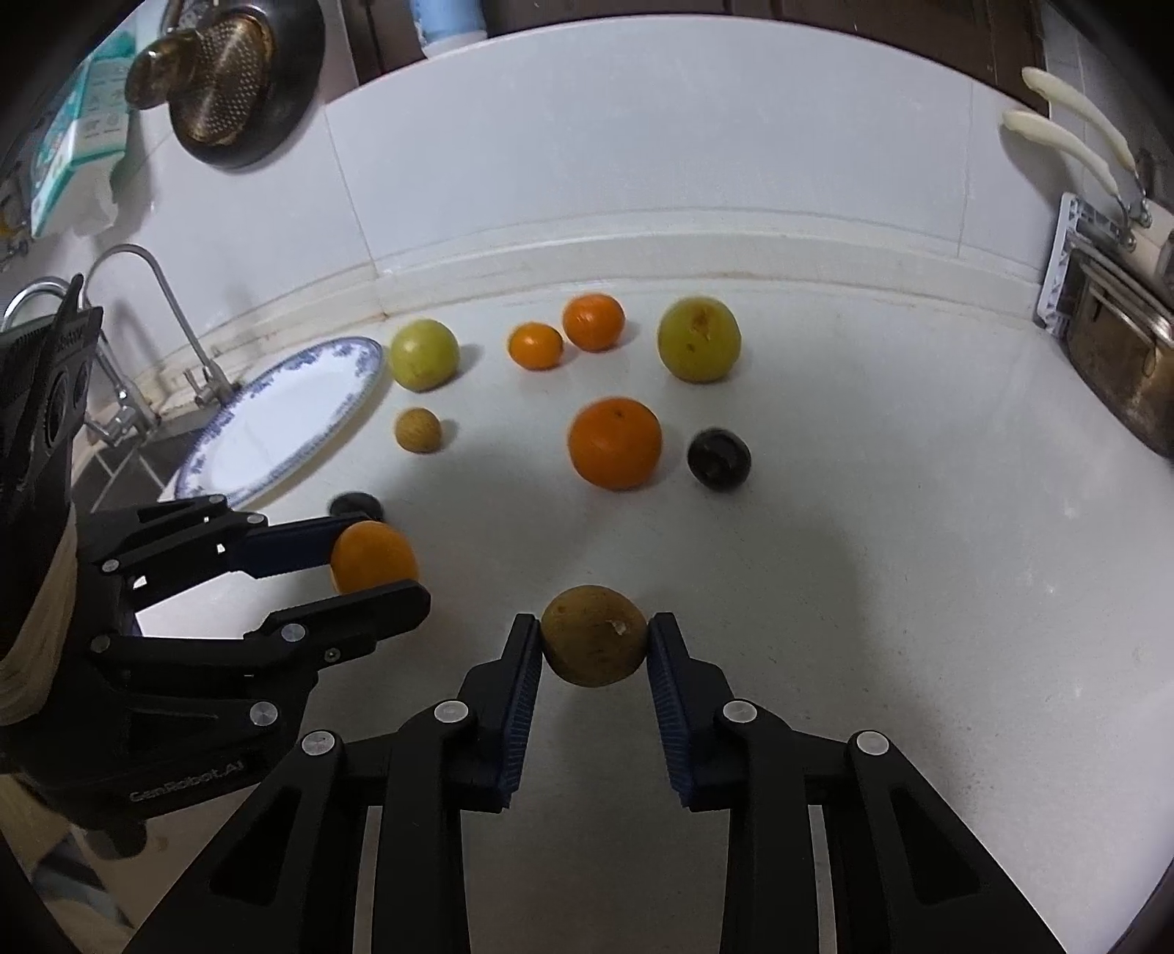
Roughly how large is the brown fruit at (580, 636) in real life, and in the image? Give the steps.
Physical size: about 2.6 cm
Opposite edges: (542, 636), (647, 636)
Apparent size = 647 - 542 = 105 px
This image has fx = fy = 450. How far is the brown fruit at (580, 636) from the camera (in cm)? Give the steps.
Depth = focal length * physical size / apparent size = 450 * 2.6 / 105 = 11.1 cm
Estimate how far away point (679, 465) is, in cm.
20.9
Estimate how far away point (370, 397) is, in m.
0.30
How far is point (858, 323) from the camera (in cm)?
28.4
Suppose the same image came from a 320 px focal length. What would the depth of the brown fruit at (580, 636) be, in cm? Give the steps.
Depth = focal length * physical size / apparent size = 320 * 2.6 / 105 = 7.9 cm
